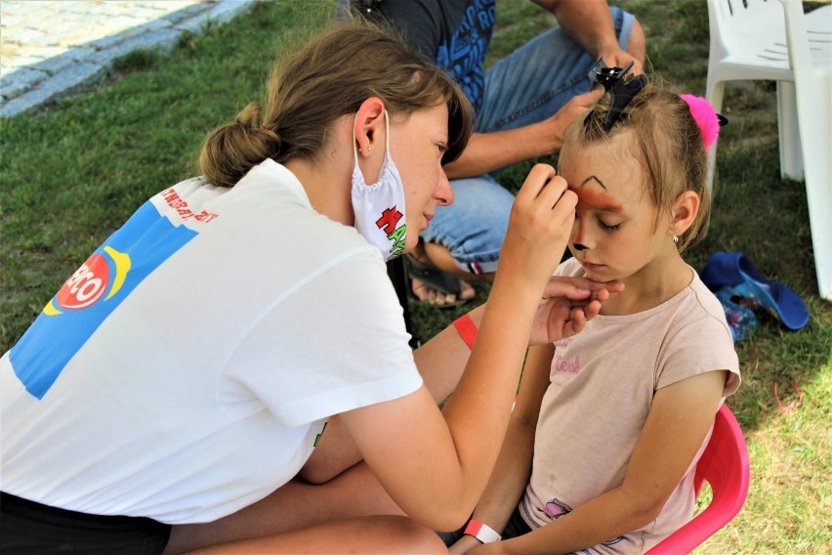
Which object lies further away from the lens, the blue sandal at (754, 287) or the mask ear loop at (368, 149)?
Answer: the blue sandal
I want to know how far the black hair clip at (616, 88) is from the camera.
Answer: 1.33 meters
